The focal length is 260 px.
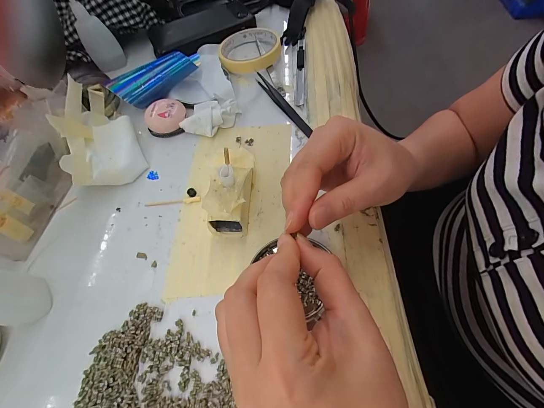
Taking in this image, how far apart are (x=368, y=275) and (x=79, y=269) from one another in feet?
0.87

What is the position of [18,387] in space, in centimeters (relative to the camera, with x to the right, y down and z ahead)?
(-19.8, 14.4, 20.6)

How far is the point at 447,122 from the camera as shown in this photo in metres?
0.32

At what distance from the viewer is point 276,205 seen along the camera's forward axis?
26.5 cm

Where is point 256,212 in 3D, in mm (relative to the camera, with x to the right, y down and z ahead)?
(-16, 9, 262)

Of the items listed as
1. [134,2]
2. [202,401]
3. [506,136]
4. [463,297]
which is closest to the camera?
[202,401]

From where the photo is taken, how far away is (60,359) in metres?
0.21

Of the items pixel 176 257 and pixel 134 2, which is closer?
pixel 176 257

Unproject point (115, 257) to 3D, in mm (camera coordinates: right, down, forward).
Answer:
(-149, 51, 252)

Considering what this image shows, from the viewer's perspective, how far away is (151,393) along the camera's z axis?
0.635 ft

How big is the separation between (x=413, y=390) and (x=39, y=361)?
288 mm

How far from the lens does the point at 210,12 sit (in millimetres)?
426

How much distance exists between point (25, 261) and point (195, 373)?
20.5 cm

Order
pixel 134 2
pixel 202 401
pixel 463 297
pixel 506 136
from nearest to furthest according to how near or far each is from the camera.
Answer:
pixel 202 401
pixel 506 136
pixel 463 297
pixel 134 2

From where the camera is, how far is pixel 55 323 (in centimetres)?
22.6

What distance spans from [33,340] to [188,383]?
14.0cm

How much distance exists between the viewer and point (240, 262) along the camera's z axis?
241 millimetres

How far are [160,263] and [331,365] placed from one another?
187 mm

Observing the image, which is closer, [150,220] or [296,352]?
[296,352]

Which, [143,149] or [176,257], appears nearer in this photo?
[176,257]

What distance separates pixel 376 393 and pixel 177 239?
0.20m

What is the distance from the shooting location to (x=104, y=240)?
261 millimetres

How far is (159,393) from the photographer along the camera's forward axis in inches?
7.65
